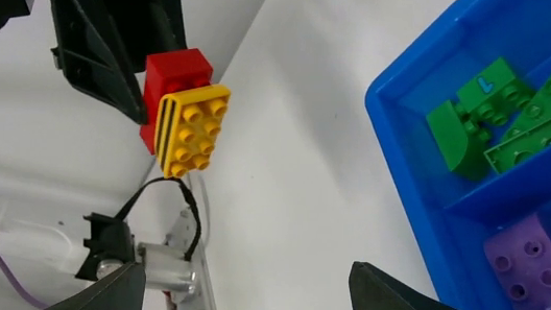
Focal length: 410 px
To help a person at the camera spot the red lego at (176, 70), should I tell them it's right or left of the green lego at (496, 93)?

left

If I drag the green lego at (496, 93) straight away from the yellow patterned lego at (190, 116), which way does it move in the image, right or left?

right

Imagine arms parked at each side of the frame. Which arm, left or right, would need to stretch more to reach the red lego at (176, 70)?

right

